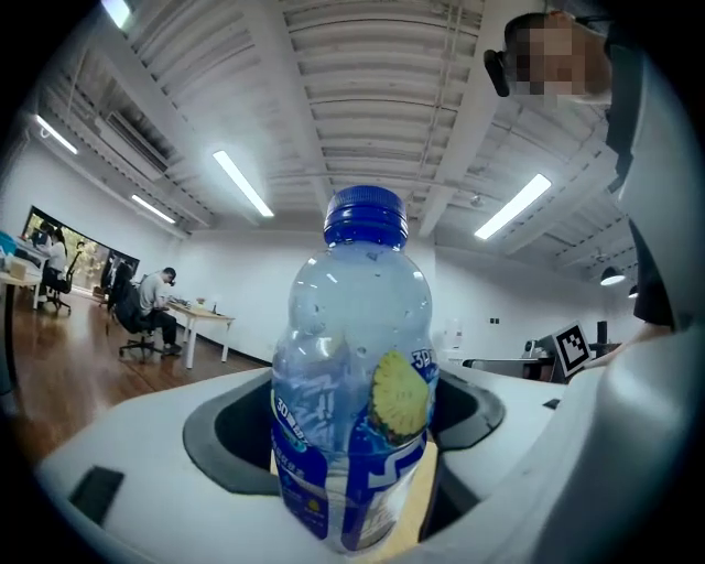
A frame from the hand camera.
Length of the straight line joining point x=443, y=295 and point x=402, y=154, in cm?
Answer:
Approximately 216.3 centimeters.
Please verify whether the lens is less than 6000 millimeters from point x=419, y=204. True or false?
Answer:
True.
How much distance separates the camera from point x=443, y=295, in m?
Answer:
Approximately 2.543 meters.
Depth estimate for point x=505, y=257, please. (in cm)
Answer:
Approximately 256.7 centimeters.
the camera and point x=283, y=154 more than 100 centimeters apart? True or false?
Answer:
True.
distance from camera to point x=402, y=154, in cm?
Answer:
Approximately 164.3 centimeters.
